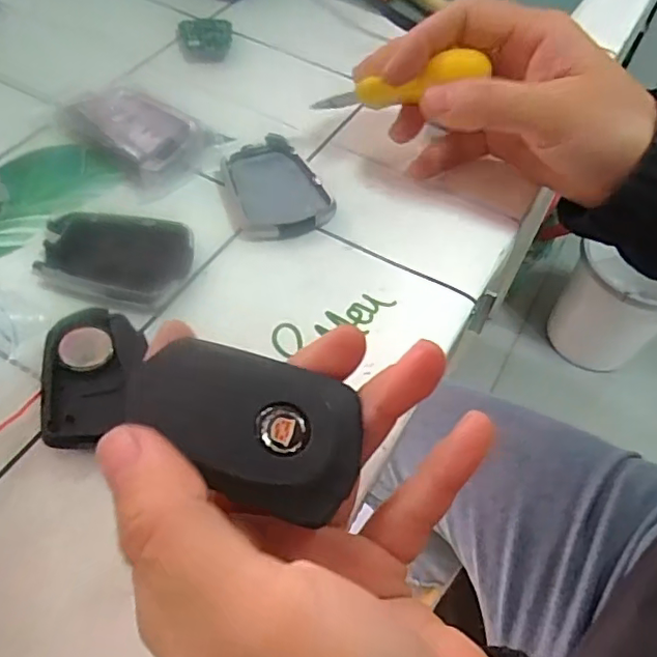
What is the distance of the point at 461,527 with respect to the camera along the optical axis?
1.456 ft

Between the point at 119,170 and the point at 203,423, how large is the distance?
0.576ft

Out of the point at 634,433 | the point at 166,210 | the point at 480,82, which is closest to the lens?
the point at 480,82

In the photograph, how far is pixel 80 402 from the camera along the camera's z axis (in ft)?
0.661

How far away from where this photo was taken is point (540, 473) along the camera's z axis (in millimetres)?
431

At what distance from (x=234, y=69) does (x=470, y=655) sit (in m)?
0.303

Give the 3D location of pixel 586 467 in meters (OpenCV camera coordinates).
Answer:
(0.190, 0.103, 0.432)

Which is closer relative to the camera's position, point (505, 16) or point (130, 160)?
point (505, 16)

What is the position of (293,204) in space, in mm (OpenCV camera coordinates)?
(-16, -56, 267)

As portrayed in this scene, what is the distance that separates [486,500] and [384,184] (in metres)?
0.262

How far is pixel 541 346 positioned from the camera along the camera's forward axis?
1.137 metres

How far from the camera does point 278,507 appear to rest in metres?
0.134

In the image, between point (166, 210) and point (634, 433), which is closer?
point (166, 210)

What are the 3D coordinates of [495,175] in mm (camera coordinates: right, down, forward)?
(83, -76, 292)

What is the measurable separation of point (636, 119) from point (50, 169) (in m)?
0.252

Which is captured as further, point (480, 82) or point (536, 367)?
point (536, 367)

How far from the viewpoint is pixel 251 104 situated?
0.314m

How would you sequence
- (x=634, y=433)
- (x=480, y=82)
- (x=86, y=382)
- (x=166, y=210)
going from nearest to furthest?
(x=86, y=382), (x=480, y=82), (x=166, y=210), (x=634, y=433)

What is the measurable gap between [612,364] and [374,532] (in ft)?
3.584

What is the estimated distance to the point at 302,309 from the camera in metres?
0.238

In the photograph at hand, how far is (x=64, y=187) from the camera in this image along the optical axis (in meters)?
0.270

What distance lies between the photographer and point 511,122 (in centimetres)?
23.3

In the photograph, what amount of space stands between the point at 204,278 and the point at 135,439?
12.7 centimetres
